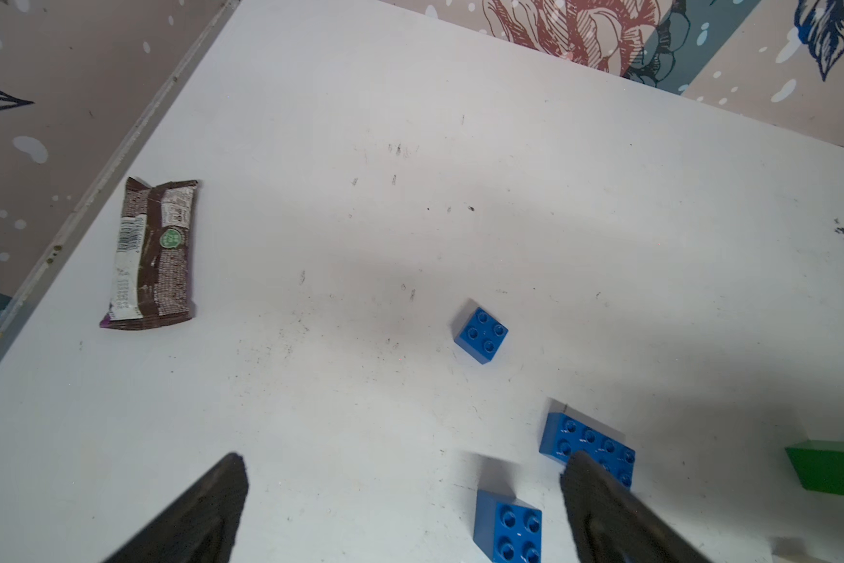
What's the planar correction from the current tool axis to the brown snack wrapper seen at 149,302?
19.6 cm to the left, then 3.9 cm down
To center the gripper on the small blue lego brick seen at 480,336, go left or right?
right
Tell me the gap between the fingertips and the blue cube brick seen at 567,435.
roughly 21.0 cm
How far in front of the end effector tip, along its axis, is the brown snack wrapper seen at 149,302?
roughly 15.6 cm
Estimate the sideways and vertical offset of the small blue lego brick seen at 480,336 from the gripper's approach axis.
6.4 cm to the right, then 7.1 cm down
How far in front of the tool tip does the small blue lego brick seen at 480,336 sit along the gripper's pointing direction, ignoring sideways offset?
roughly 16.0 cm
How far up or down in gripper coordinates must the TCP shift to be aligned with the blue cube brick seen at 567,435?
12.4 cm down
